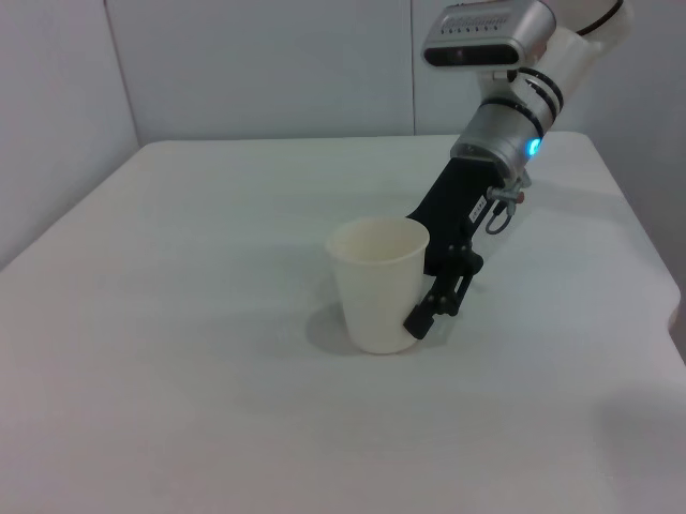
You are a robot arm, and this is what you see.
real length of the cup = 9.8 centimetres
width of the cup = 5.9 centimetres
